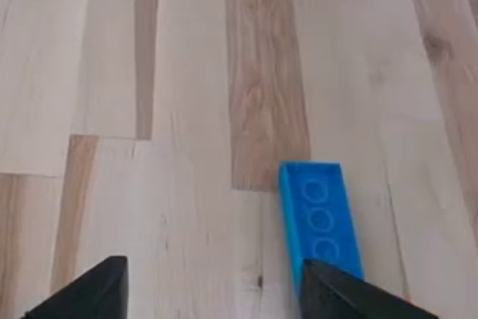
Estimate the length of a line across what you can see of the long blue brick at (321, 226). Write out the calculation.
Physical span ≈ 3.4 cm
Opposite edges: (286, 232), (351, 221)
Span in pixels = sqrt((351 - 286)^2 + (232 - 221)^2) = 66 px
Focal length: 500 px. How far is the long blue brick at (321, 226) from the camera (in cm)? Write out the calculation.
Distance from the camera = focal length * physical span / span in pixels = 500 * 3.4 / 66 = 25.8 cm
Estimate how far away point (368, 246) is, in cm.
26.0
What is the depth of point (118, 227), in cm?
24.8
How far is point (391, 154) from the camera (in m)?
0.287
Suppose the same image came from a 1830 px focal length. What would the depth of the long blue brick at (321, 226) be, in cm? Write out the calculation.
Distance from the camera = focal length * physical span / span in pixels = 1830 * 3.4 / 66 = 94.3 cm
